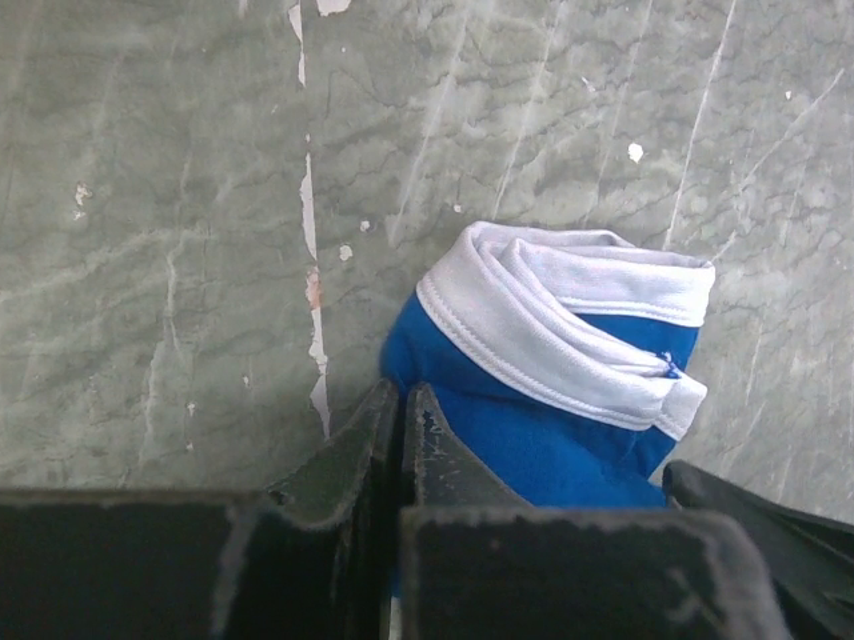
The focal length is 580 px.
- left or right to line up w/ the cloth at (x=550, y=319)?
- right
